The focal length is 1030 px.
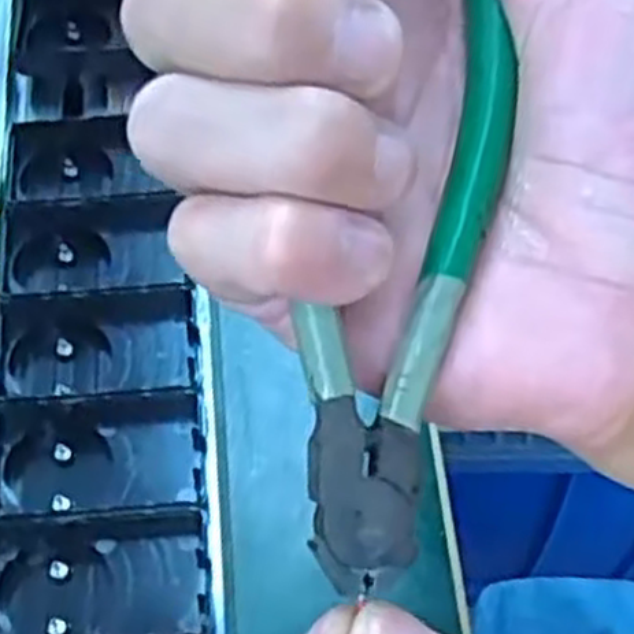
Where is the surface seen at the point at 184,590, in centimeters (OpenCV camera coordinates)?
(-4.2, 8.7, 31.8)

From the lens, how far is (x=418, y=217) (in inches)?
8.31

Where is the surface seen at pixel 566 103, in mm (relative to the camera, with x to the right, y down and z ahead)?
(45, -38, 194)

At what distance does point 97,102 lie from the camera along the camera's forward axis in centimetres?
45.4

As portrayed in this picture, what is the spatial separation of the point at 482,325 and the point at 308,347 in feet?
0.115

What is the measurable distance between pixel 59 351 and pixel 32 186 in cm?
8.3

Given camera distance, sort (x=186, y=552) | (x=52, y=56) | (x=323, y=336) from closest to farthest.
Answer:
(x=323, y=336) < (x=186, y=552) < (x=52, y=56)

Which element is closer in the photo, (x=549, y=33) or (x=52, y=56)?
(x=549, y=33)

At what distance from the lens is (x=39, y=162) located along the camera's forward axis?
41.9 cm

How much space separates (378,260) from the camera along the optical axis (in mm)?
189

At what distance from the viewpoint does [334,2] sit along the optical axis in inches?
7.09

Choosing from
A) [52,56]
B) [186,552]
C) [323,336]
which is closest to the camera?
[323,336]

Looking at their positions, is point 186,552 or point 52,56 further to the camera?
point 52,56

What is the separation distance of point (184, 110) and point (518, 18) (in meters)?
0.067

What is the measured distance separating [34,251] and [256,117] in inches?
9.32

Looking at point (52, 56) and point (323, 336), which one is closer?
point (323, 336)

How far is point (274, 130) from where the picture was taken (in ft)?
0.582

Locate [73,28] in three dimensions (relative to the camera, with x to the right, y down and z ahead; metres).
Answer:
(-0.107, -0.125, 0.459)

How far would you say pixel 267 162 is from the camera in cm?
17.9

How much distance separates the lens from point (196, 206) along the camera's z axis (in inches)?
7.45

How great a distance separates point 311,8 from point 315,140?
0.070 feet

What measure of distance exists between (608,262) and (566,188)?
0.64 inches

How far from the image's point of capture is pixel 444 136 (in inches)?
8.37
